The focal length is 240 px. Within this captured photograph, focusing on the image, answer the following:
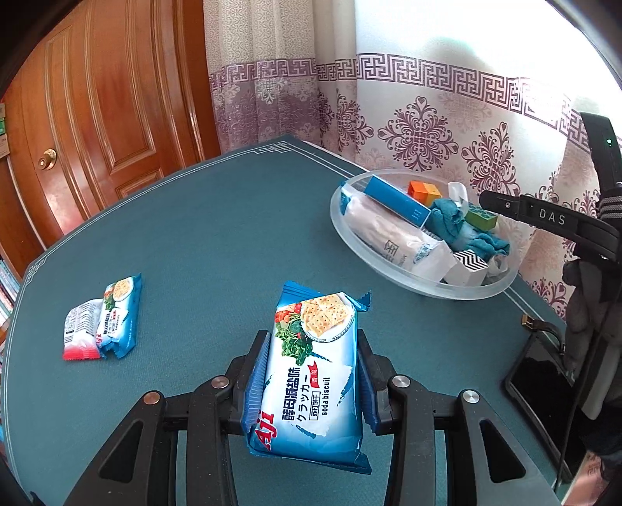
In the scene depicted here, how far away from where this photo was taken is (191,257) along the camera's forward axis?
0.250m

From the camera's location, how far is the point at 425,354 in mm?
167

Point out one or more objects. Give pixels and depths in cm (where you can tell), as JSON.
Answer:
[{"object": "bowl", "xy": [350, 238], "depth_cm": 20.9}, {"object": "green table", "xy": [218, 241], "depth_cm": 26.5}, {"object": "blue soda biscuit pack", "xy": [313, 374], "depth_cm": 9.6}, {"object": "wooden door", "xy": [117, 109]}]

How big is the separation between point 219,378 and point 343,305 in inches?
2.64

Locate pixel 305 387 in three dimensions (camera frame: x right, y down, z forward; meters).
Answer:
(-0.003, 0.047, 0.092)

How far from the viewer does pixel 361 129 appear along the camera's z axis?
355mm

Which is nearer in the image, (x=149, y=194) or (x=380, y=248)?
(x=380, y=248)

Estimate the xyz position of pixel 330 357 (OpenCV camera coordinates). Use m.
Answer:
(0.008, 0.036, 0.100)

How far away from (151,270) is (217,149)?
71.3 centimetres

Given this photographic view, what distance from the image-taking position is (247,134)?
1.563ft

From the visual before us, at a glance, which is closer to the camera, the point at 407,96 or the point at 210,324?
the point at 210,324

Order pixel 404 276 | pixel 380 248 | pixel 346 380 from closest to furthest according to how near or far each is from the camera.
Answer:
1. pixel 346 380
2. pixel 404 276
3. pixel 380 248

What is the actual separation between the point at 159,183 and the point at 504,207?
0.560 m

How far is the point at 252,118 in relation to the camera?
0.458m

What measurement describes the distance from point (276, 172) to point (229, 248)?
19.8cm

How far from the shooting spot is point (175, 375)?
158 millimetres

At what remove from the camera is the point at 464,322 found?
183 mm

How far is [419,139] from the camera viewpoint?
1.099 ft
